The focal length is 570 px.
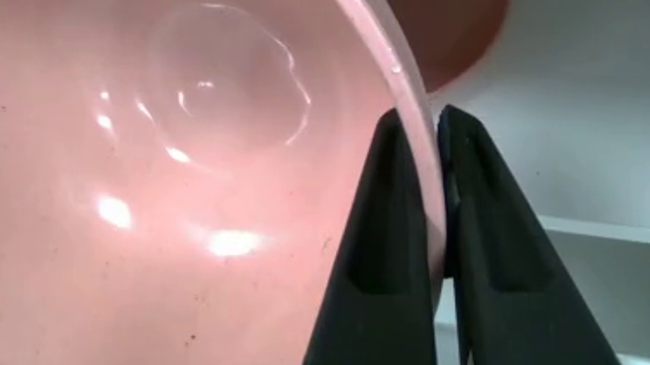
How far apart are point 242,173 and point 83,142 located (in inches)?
1.80

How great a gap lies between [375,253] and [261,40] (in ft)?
0.267

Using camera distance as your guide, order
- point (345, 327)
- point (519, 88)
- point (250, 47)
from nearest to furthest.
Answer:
1. point (345, 327)
2. point (250, 47)
3. point (519, 88)

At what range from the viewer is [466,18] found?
305mm

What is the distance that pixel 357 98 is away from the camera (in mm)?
133

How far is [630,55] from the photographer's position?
0.884ft

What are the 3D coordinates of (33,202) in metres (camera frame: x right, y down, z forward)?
(-0.078, 0.005, 0.163)

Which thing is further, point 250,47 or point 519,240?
point 250,47

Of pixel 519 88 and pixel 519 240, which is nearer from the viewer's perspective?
pixel 519 240

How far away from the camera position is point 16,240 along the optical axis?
0.160 m

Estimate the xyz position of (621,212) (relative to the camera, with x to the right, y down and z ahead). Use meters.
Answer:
(0.135, 0.014, 0.243)

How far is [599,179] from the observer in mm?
251

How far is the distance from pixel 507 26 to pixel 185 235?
0.215m

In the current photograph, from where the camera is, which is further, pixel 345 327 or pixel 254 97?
pixel 254 97

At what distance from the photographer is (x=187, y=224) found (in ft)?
0.557

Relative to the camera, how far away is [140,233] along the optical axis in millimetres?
170

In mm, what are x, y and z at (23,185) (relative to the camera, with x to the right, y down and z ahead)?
(-81, 0, 162)

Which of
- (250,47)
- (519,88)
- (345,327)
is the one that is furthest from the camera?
(519,88)

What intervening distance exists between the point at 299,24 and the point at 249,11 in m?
0.015

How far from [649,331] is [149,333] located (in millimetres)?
439

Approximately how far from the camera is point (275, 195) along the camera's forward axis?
16.0 centimetres

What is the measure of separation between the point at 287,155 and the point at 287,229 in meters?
0.020

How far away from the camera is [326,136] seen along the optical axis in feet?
0.479
